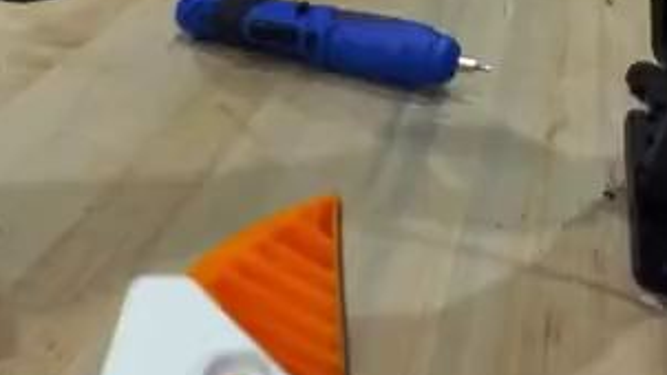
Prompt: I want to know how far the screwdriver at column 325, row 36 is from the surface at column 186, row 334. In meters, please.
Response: ~0.462m

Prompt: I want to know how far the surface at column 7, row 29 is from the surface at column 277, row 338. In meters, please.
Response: ~0.510m

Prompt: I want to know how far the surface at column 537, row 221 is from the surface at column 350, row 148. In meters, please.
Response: ~0.122m

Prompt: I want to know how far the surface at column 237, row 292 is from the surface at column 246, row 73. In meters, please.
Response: ~0.444m

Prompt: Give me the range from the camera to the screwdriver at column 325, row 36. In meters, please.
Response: ~0.558m

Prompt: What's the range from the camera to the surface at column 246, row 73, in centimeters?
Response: ~55.9cm

